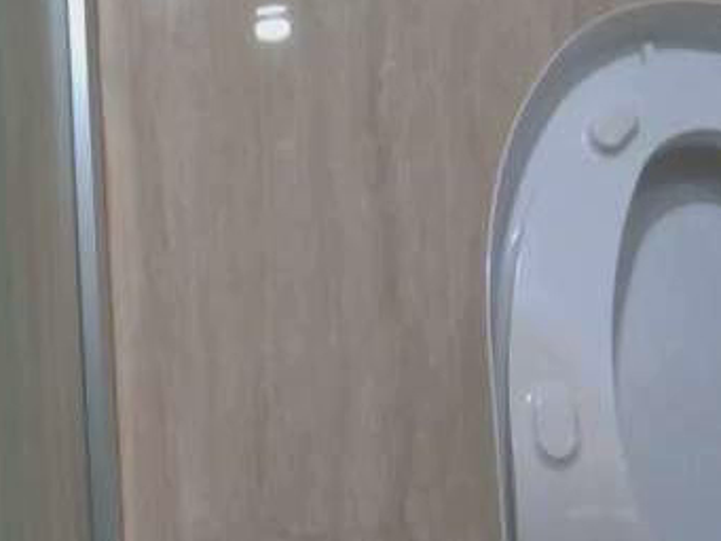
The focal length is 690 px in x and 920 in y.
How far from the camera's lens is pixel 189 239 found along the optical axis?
83.2 cm

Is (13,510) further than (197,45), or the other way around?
(197,45)

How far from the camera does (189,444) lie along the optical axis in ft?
2.605

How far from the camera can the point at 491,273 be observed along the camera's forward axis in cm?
56.7

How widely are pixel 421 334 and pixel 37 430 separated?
1.462 feet

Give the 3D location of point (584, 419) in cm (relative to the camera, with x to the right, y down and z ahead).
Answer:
(16.1, 8.3, 53.1)

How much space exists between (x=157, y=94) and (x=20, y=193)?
25.4 cm

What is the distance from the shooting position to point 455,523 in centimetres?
81.1

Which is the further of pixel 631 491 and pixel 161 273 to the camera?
pixel 161 273

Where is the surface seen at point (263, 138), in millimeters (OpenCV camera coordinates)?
(-126, -123, 859)

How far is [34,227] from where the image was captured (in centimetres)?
67.5

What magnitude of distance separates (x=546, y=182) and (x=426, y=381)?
0.926ft

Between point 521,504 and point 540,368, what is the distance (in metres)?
0.083

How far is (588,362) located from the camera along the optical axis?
0.548 metres

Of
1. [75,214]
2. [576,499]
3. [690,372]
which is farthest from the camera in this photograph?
[75,214]

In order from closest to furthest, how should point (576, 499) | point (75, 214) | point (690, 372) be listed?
point (576, 499) → point (690, 372) → point (75, 214)

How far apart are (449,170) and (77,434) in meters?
0.501

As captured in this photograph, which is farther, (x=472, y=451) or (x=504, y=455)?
(x=472, y=451)

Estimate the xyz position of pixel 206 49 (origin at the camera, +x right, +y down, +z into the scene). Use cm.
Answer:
(-19.9, -20.9, 86.7)

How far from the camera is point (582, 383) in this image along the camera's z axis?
0.541m

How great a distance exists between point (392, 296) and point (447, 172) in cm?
13.3

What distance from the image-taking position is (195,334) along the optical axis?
0.815 meters

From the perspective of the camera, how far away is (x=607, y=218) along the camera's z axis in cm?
59.2
